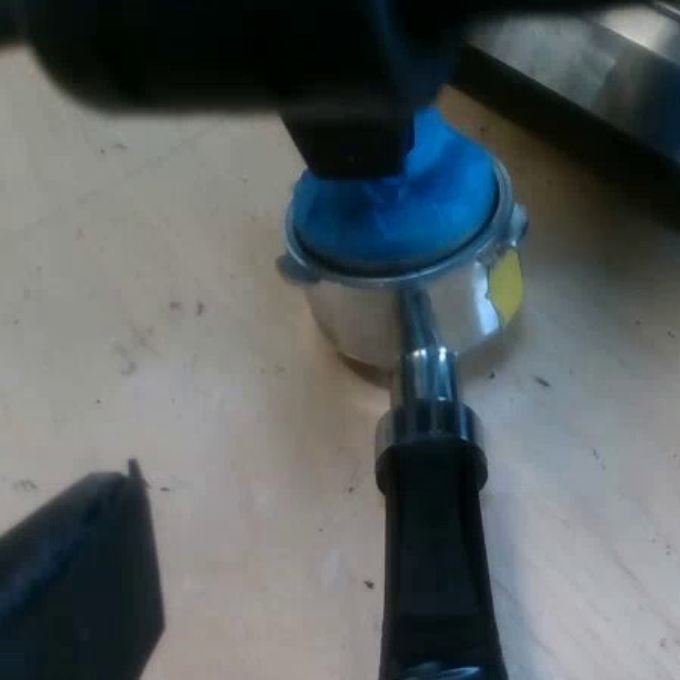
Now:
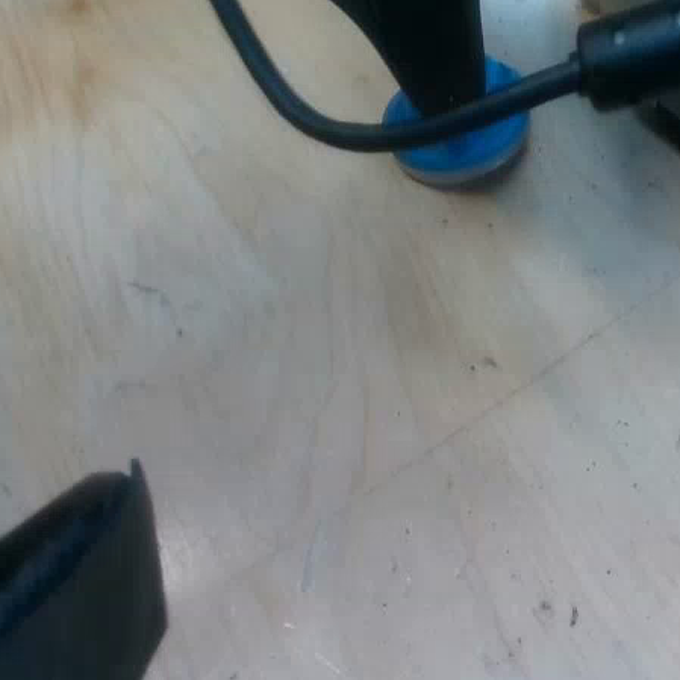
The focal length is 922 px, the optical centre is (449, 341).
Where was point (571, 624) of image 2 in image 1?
[197, 313]
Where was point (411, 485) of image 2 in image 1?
[45, 237]
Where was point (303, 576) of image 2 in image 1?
out of view
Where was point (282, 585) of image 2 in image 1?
out of view
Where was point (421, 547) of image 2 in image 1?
[56, 278]
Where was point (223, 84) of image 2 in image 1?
out of view
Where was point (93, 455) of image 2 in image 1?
out of view
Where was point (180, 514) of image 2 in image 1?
out of view
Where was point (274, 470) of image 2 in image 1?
out of view
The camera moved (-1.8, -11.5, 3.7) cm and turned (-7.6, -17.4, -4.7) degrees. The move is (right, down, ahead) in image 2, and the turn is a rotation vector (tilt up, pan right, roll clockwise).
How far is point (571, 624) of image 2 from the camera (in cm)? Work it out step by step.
In image 1: (197, 313)
Lens distortion: small
With the camera's turn undone = (197, 313) rotated by (7.6, 17.4, 4.7) degrees = (490, 183)
Disparity in y = 183 − 624 = -441 px
Pixels from centre = 183 − 341 = -158 px
Depth = (focal length × move down − pixels from centre × move ahead) ÷ disparity = (922 × (-11.5) − (-158) × 3.7) ÷ (-441) = (-10603 − (-584.6)) ÷ (-441) = -10018.4 ÷ (-441) = 22.7 cm
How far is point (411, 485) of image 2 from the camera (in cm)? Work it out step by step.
In image 1: (45, 237)
Lens distortion: small
With the camera's turn undone = (45, 237) rotated by (7.6, 17.4, 4.7) degrees = (356, 103)
Disparity in y = 103 − 485 = -382 px
Pixels from centre = 103 − 341 = -238 px
Depth = (focal length × move down − pixels from centre × move ahead) ÷ disparity = (922 × (-11.5) − (-238) × 3.7) ÷ (-382) = (-10603 − (-880.6)) ÷ (-382) = -9722.4 ÷ (-382) = 25.5 cm
